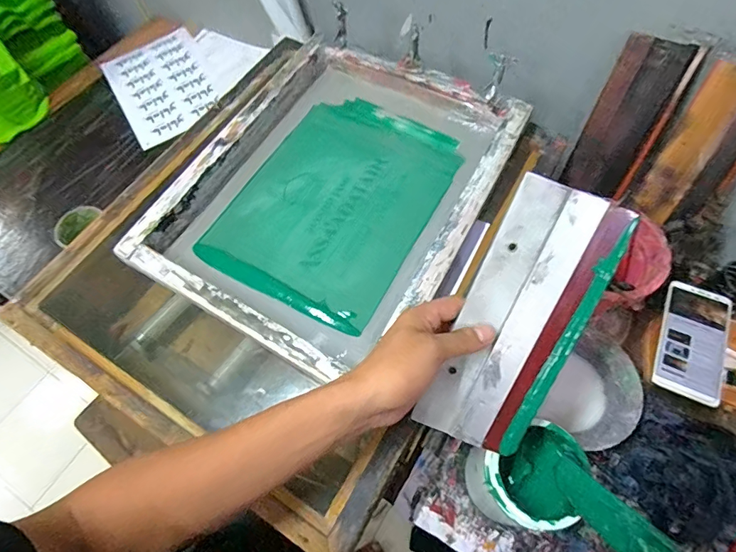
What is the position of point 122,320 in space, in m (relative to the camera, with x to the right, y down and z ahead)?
(-0.369, 0.067, 0.637)

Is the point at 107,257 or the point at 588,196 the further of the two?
the point at 107,257

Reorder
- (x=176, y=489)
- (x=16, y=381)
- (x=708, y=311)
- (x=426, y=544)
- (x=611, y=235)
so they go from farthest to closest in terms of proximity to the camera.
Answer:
(x=16, y=381), (x=426, y=544), (x=708, y=311), (x=611, y=235), (x=176, y=489)

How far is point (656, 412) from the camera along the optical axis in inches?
21.47

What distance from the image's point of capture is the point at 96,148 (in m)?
0.845

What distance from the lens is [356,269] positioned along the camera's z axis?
20.30 inches

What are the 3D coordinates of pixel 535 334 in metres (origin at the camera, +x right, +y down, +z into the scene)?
(0.144, 0.050, 0.365)

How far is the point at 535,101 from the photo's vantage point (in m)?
0.682

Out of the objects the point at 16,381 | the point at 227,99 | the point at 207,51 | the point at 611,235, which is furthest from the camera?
the point at 16,381

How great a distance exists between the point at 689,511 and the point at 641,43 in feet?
1.837

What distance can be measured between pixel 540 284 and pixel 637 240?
325 millimetres

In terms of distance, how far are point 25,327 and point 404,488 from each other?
501 mm

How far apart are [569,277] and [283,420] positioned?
25.8cm

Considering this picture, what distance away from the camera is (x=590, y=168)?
0.622 meters

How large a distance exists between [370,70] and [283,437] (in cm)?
52.7

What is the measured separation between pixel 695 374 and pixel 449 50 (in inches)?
23.48

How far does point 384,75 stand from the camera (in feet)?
2.031

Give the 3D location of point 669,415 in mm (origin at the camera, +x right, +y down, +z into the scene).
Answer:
(380, 175, 534)

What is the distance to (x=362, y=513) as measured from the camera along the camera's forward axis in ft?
1.321

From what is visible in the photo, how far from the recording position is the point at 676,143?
565mm

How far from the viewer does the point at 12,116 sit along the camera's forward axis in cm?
90.0

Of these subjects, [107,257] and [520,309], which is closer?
[520,309]

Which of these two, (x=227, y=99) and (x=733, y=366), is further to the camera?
(x=227, y=99)
